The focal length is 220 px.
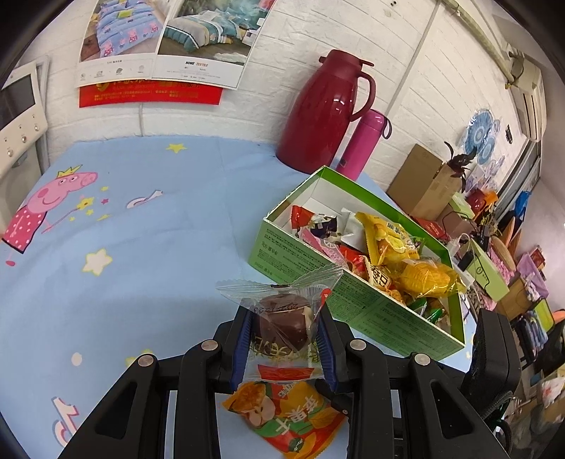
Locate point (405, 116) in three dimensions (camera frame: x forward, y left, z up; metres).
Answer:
(0.543, -0.408, 0.441)

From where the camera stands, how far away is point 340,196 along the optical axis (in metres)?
0.364

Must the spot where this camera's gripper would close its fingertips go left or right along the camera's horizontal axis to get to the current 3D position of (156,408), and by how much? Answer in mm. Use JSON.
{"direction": "left", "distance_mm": 42}

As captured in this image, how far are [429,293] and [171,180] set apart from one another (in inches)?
15.82

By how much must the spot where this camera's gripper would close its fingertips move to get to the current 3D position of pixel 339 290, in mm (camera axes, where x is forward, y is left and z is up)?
(74, -55, -6)

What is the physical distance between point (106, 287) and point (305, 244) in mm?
206

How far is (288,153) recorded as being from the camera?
18.00 inches

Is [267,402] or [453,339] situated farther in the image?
[453,339]

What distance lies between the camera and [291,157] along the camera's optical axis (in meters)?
0.458

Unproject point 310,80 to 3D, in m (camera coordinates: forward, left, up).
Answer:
(0.360, -0.058, 0.357)

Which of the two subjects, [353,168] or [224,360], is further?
[353,168]

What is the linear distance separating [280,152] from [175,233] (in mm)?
333

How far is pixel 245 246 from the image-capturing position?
264 millimetres

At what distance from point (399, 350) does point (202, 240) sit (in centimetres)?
27.8

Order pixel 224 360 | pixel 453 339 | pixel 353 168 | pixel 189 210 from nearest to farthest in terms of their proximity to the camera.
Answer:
pixel 224 360, pixel 453 339, pixel 189 210, pixel 353 168

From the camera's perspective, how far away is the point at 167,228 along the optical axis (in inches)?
9.47

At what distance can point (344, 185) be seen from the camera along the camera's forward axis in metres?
0.350

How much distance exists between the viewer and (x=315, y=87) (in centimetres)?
35.7

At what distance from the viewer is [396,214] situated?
0.335 metres

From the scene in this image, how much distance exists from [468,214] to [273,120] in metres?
0.965

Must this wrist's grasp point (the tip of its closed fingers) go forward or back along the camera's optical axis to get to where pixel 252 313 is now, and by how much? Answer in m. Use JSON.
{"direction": "back", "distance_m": 0.027}

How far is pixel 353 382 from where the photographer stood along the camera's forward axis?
0.211 feet

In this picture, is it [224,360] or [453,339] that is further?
[453,339]

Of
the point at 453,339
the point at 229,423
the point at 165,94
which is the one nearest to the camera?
the point at 229,423

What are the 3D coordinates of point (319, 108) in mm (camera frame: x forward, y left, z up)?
(380, -75, 290)

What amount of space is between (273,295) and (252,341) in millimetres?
26

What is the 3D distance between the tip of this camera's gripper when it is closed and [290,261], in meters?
0.085
